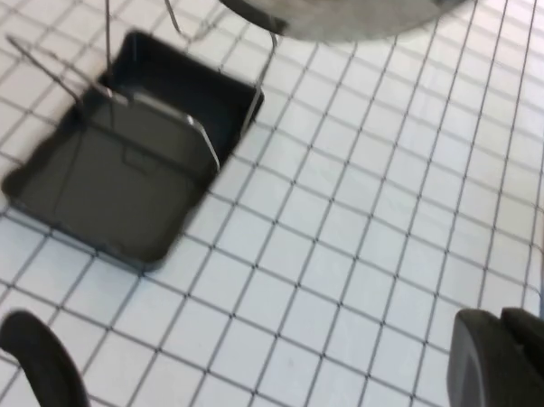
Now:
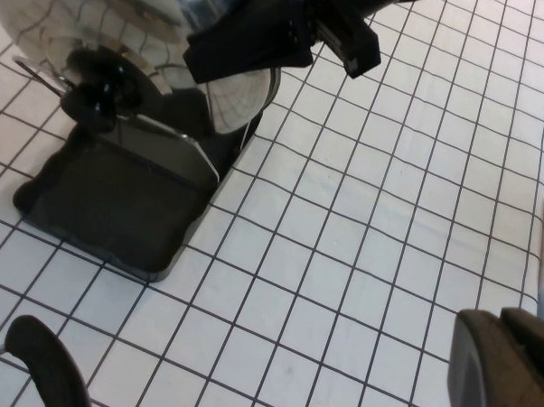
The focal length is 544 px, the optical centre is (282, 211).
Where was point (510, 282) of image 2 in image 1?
[513, 273]
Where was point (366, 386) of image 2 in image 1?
[368, 378]
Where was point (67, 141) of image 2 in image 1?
[57, 126]
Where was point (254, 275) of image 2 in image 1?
[254, 266]
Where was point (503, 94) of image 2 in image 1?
[507, 84]
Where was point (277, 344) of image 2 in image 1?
[278, 335]
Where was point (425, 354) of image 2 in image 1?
[428, 346]
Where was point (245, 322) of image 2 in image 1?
[244, 313]
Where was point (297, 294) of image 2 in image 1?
[298, 285]
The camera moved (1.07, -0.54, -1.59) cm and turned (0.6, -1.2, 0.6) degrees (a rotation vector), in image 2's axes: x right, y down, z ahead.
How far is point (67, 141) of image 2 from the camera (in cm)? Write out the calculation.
Match in image 1: (57, 126)
Lens distortion: small
Without the rotation = (57, 126) rotated by (-0.6, 1.2, -0.6) degrees = (70, 135)
Disparity in y = 135 - 141 = -6 px, too small to triangulate
Depth: about 50.0 cm
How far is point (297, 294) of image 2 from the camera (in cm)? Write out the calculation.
Match in image 1: (298, 285)
Lens distortion: small
Without the rotation = (298, 285) rotated by (-0.6, 1.2, -0.6) degrees = (310, 291)
Disparity in x = 310 - 297 = 13 px
Pixels from centre = 310 - 282 = 28 px
Depth = (focal length * move right - pixels from centre * move ahead) / disparity = (544 * 1.07 - 28 * (-1.59)) / 13 = (582.08 - (-44.52)) / 13 = 626.6 / 13 = 48.2 cm
